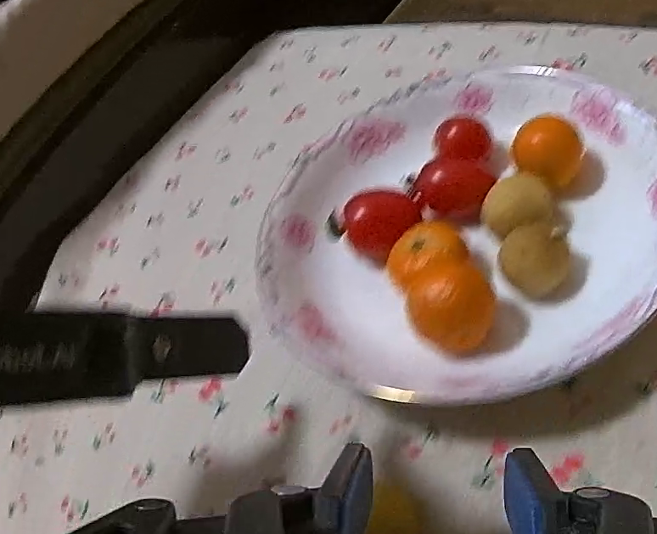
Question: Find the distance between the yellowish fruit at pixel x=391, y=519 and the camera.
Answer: 0.196 meters, roughly.

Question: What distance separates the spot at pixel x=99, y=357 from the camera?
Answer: It's 0.120 meters away.

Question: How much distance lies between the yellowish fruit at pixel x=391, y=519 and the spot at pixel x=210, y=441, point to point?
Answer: 0.099 meters

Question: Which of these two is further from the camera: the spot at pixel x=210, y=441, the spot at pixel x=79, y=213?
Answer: My answer is the spot at pixel x=79, y=213.

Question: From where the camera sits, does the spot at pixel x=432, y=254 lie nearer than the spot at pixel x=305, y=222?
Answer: yes

